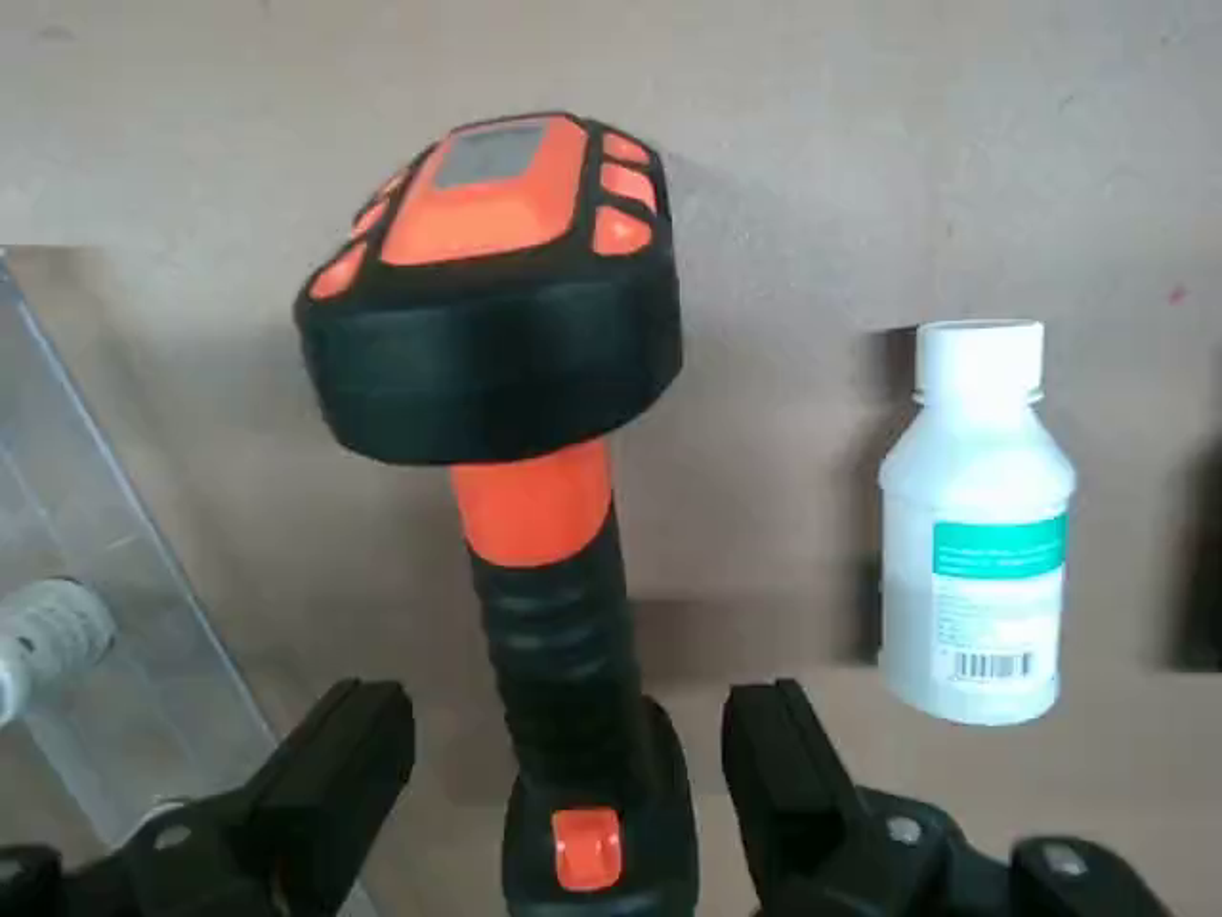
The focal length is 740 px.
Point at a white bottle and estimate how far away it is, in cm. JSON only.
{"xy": [976, 574], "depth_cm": 17.7}
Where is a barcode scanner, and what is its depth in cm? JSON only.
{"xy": [548, 497], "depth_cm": 13.3}
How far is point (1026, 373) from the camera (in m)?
0.175
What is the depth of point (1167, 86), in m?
0.187
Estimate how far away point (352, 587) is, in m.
0.227
